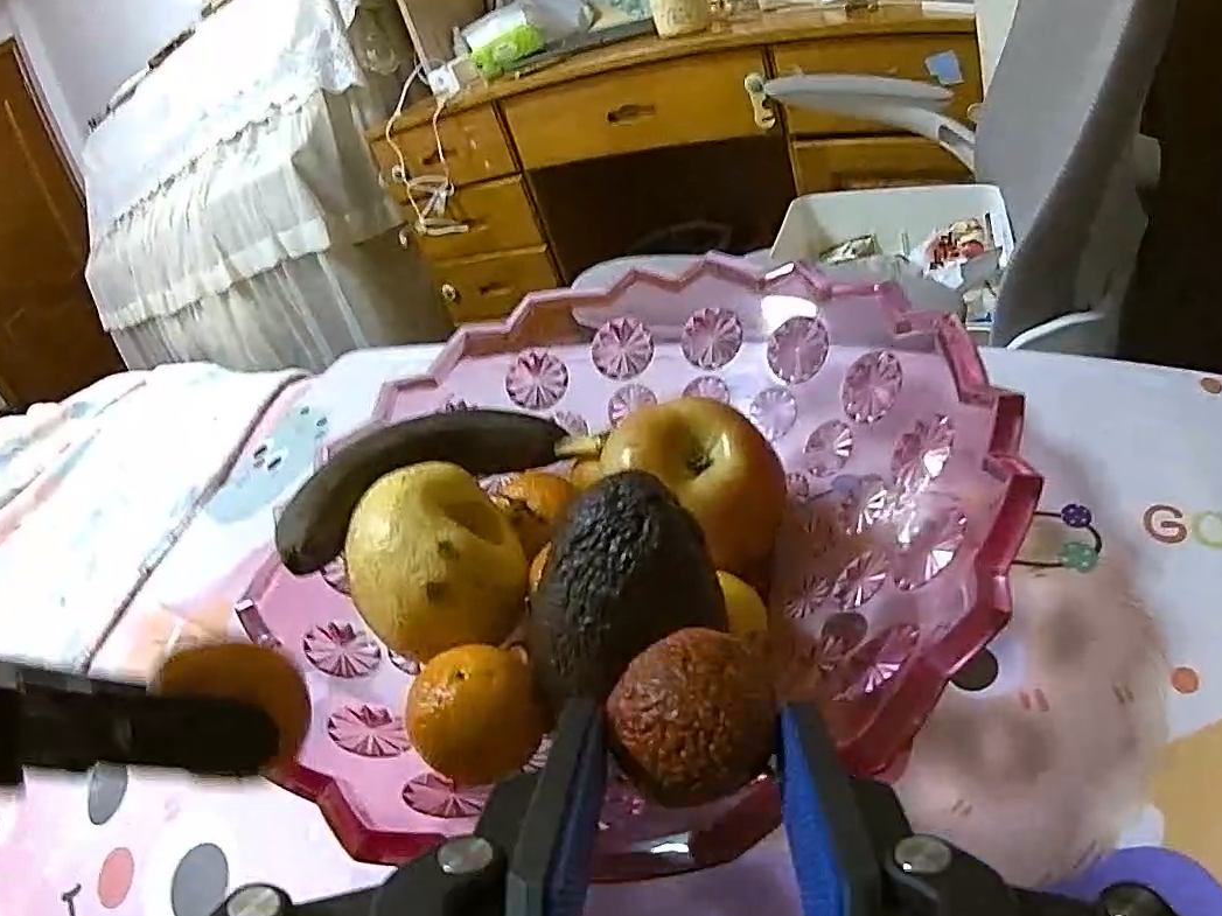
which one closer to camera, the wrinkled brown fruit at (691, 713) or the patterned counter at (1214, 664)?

the wrinkled brown fruit

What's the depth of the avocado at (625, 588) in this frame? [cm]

approximately 16.7 cm

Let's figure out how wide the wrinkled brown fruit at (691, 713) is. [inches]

approximately 1.2 in

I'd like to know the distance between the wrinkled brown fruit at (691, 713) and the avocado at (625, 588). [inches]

approximately 2.3 in

